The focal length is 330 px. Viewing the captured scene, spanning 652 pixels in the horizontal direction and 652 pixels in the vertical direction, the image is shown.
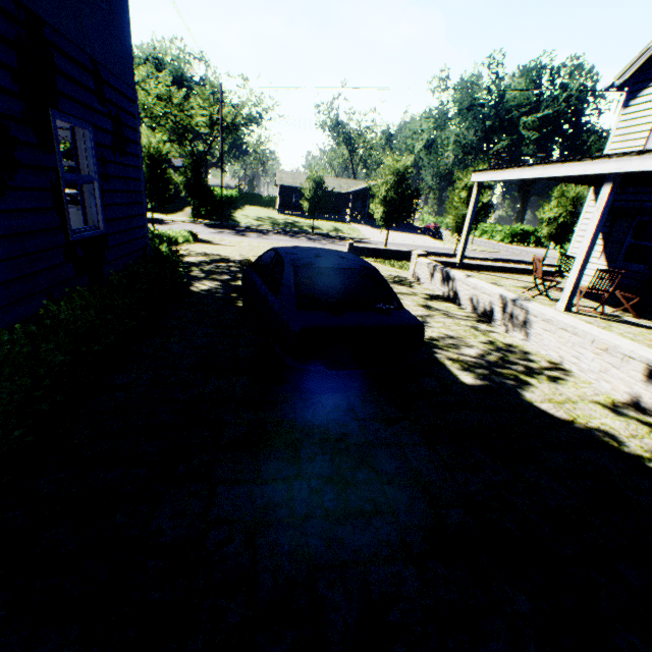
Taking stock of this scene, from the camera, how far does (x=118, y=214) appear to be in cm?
597

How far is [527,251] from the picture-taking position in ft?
152

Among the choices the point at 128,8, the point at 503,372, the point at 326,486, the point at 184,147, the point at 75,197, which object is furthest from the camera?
the point at 184,147

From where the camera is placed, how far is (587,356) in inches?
224

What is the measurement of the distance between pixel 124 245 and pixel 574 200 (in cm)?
3180

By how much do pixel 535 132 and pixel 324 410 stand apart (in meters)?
91.6

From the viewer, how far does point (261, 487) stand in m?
2.84

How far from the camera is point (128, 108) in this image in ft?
20.3

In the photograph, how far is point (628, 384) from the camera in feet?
16.5

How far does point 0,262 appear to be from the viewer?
3361 millimetres

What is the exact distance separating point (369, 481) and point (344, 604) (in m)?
1.05

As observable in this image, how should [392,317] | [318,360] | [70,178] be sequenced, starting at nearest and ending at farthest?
[318,360], [392,317], [70,178]

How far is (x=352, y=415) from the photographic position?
3.96 m

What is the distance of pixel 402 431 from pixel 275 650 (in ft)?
7.71

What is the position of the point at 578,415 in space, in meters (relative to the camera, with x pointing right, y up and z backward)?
(3.51, -1.24, -4.54)

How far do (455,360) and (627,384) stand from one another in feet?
8.15

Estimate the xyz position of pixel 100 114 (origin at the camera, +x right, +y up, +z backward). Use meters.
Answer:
(-3.59, 3.36, -5.18)

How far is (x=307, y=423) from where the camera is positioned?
12.2 ft

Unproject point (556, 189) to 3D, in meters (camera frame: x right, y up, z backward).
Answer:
(18.85, 11.11, -26.62)

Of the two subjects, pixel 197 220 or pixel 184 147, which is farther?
pixel 184 147

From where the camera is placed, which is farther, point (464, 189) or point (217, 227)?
point (217, 227)

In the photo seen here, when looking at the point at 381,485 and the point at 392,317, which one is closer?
the point at 381,485

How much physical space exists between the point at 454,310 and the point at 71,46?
29.4ft
